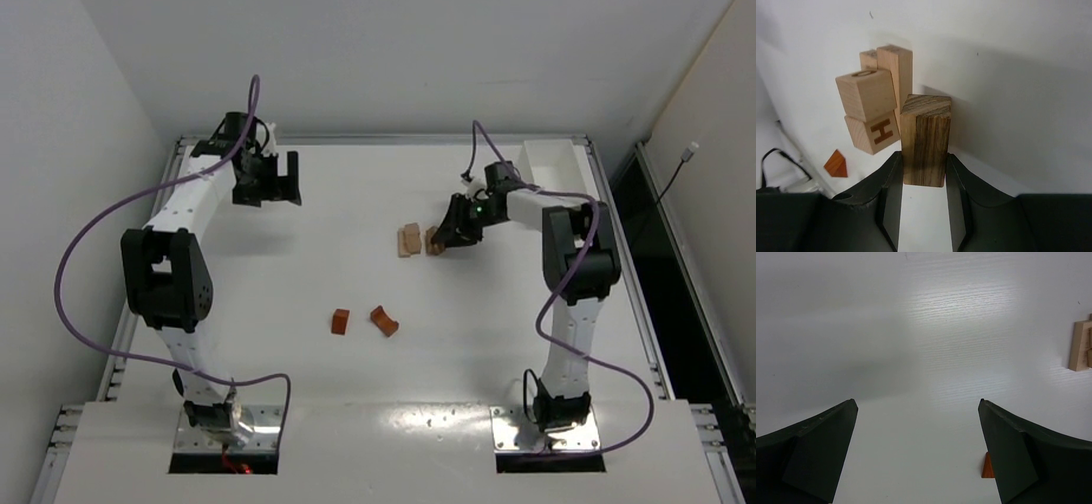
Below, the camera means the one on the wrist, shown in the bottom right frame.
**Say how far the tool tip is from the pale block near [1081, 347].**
29.5 centimeters

